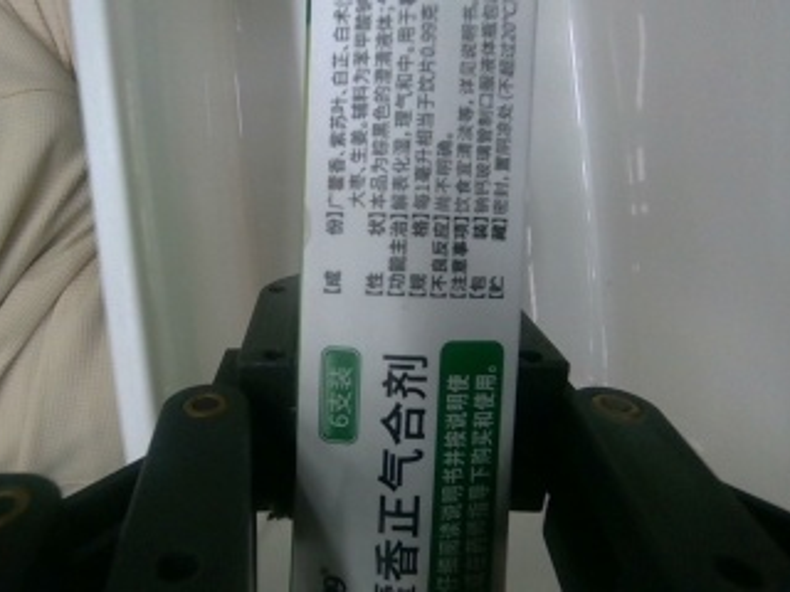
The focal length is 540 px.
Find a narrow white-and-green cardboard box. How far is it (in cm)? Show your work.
Position in the image: (418, 62)
Edges: (301, 292), (516, 299)
Size in the image = √((516 - 301)² + (299 - 292)²) = 215 px
True size ≈ 2.8 cm
Depth = focal length × true size / size in the image = 540 × 2.8 / 215 = 7.0 cm
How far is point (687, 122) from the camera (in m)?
0.239
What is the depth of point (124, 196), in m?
0.119
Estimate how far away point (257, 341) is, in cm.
8.5
